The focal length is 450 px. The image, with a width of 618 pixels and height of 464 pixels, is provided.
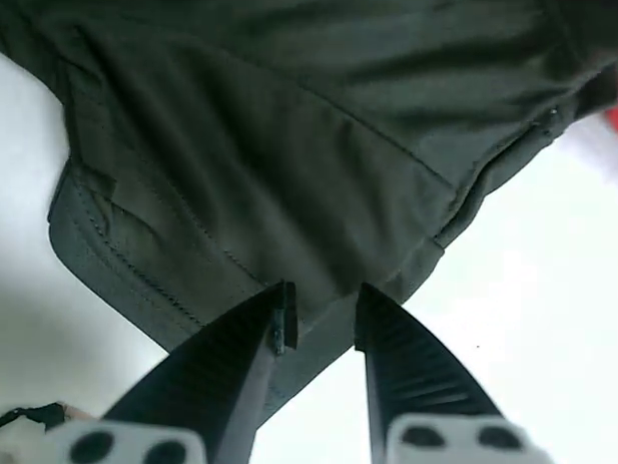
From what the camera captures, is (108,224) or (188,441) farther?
(108,224)

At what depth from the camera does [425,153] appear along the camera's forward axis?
150 mm

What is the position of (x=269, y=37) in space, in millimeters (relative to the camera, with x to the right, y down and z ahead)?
(-12, -60, 141)

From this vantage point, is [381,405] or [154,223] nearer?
[381,405]

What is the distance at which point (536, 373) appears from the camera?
0.20 m

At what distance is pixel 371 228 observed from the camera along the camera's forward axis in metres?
0.16

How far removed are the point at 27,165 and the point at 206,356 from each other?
0.319 ft

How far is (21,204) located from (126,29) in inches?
2.67

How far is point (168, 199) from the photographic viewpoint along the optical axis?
0.15m

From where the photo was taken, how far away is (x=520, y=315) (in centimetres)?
18.7

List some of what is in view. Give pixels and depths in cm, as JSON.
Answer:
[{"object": "table", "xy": [533, 324], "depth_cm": 18.9}]

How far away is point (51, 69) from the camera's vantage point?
0.14 m

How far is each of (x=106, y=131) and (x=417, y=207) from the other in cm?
10.6

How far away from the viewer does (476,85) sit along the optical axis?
0.471 ft

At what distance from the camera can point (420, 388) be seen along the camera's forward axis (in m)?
0.09

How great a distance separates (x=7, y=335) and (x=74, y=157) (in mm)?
72

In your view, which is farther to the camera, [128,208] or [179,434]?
[128,208]

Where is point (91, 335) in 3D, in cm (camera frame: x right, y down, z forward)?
(-8.0, 3.8, 16.9)
